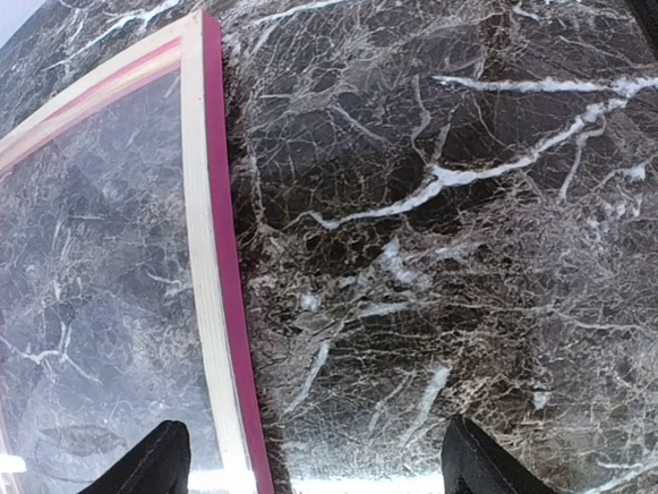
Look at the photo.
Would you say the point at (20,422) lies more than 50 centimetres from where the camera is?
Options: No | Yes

No

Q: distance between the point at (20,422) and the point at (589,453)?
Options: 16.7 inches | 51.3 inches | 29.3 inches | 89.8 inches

16.7 inches

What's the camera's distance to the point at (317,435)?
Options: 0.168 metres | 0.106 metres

0.168 metres

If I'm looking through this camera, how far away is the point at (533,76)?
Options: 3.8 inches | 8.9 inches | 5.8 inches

5.8 inches

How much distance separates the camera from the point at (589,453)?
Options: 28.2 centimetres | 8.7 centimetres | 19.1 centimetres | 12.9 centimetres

12.9 centimetres

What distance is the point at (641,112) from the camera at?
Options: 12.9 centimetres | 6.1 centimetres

12.9 centimetres

